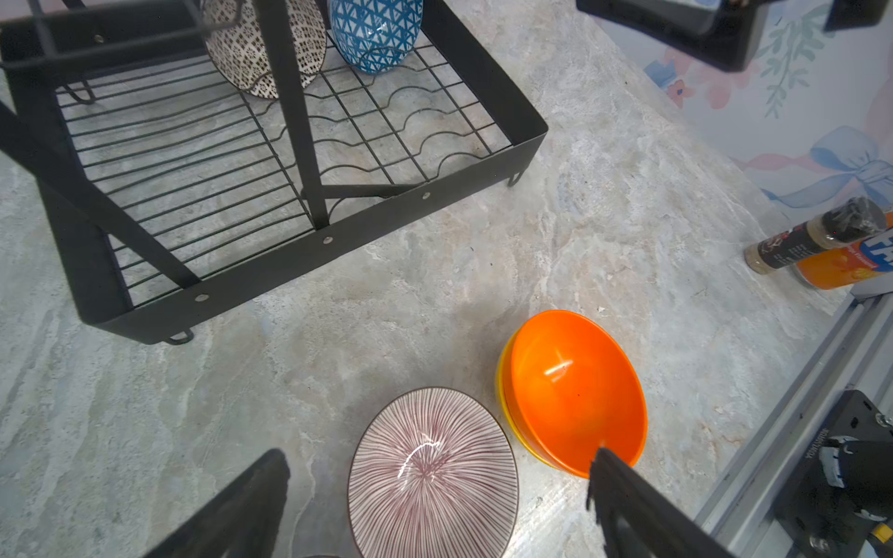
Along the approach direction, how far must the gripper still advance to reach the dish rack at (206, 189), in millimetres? 258 millimetres
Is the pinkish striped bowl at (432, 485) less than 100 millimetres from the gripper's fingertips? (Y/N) N
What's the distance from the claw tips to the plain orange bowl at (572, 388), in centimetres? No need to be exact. 21 centimetres
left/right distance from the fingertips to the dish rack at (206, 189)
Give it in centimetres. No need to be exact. left: 23 centimetres
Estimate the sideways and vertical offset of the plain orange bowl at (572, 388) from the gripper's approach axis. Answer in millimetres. right: 114 millimetres / down: 103 millimetres
